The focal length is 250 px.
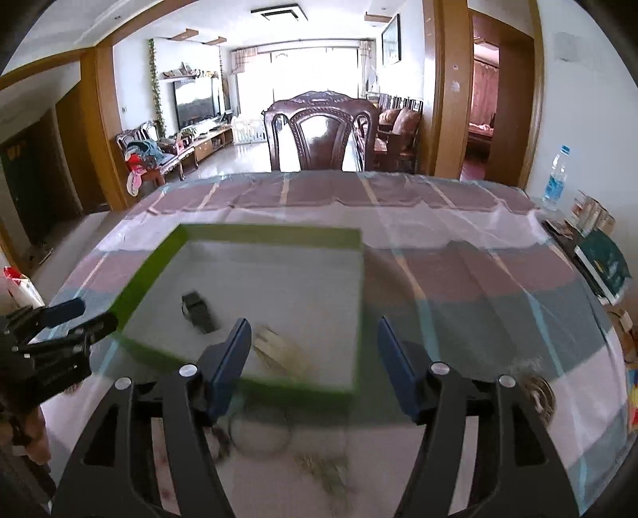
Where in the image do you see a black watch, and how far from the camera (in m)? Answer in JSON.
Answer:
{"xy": [197, 309], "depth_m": 0.255}

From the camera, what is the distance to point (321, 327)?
27.3cm

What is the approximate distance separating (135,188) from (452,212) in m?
3.181

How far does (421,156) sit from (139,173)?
311.6 cm

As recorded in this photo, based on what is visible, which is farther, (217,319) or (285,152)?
(285,152)

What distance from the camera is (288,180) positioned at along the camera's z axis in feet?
2.067

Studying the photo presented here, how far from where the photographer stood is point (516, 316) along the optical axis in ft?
0.829

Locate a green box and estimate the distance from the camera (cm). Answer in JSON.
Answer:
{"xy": [151, 267], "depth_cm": 28.0}

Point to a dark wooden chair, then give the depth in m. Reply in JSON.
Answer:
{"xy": [319, 135], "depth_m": 0.866}

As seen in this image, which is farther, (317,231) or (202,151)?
(202,151)

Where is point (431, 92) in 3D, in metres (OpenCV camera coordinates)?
(1.005, -1.444, 1.587)

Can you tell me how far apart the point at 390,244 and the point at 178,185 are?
654mm

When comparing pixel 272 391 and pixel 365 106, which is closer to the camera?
pixel 272 391

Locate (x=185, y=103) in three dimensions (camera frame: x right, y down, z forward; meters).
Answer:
(-2.255, -2.700, 3.199)

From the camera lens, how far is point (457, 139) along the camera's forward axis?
1671 millimetres

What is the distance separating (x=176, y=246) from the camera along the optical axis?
33.2 cm

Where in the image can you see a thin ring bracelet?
[259,434]

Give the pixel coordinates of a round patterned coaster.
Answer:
(538, 394)

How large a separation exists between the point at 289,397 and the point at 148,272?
0.797 ft

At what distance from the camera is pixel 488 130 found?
3560mm

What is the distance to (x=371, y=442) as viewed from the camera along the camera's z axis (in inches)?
6.78

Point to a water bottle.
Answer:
[556, 179]

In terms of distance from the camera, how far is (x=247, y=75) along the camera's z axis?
4.187 metres
